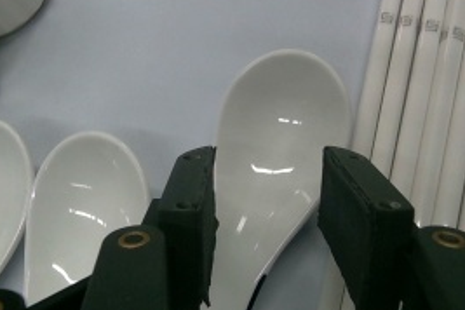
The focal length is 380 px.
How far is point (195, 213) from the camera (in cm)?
6.9
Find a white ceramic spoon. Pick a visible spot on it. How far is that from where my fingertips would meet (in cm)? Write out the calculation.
Where the fingertips would meet: at (267, 176), depth ≈ 11.2 cm
White ceramic spoon: at (91, 190), depth ≈ 12.5 cm
Ahead = object depth − fingertip depth = 12.5 − 11.2 = 1.3 cm
Right of the fingertips ≈ -5.7 cm
Down from the fingertips ≈ 0.5 cm
Distance = √(ahead² + right² + down²) = √(1.3² + (-5.7)² + 0.5²) = 5.9 cm
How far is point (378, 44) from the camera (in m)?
0.140
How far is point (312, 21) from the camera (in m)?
0.157
